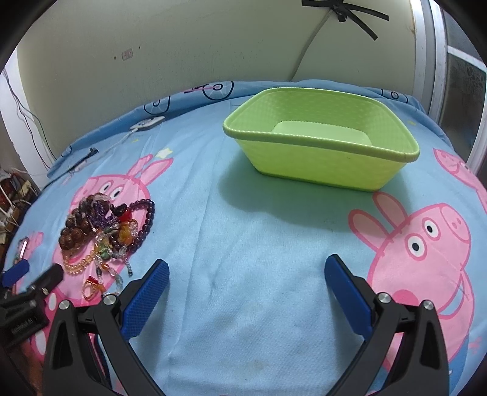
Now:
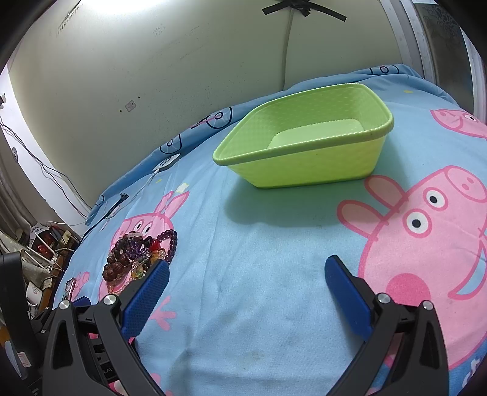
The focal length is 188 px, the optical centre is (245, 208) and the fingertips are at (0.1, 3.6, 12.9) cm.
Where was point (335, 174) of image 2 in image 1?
[351, 181]
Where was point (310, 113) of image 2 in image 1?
[321, 112]
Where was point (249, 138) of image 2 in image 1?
[257, 117]
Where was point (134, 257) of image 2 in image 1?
[99, 226]
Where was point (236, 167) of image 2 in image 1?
[247, 144]
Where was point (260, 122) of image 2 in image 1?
[268, 104]
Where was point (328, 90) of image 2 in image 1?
[347, 97]
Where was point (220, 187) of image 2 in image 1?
[212, 161]
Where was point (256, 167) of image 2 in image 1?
[274, 150]
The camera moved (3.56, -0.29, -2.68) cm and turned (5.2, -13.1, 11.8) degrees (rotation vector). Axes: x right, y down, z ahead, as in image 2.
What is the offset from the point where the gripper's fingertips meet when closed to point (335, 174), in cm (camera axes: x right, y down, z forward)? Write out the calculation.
Same point in image 1: (351, 181)
Lens distortion: too large to triangulate
Depth by eye: about 14.3 cm
Right of the camera: about 7.6 cm
Down from the camera: about -2.8 cm
From the fingertips = (right, down, depth) - fingertips = (7.6, -2.8, 14.3) - (0.1, 3.6, 12.9) = (7.5, -6.4, 1.4) cm
Is that point where the fingertips would close? no
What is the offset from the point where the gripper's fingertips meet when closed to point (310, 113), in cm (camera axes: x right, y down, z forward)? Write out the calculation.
Same point in image 1: (321, 112)
Lens distortion: noticeable, but triangulation still works here
Without the rotation = (321, 112) rotated by (-5.2, 13.1, -11.8) degrees = (349, 104)
Shift in x = 349 - 310 = 39 px
Pixels from centre = 349 - 245 = 104 px
Depth = (focal length * move right - pixels from centre * move ahead) / shift = (188 * 3.56 - 104 * (-2.68)) / 39 = (669.28 - (-278.72)) / 39 = 948 / 39 = 24.3 cm
Right of the camera: about 9.8 cm
Down from the camera: about -14.2 cm
From the fingertips = (right, down, depth) - fingertips = (9.8, -14.2, 24.3) - (0.1, 3.6, 12.9) = (9.7, -17.8, 11.4) cm
Is that point where the fingertips would close? no
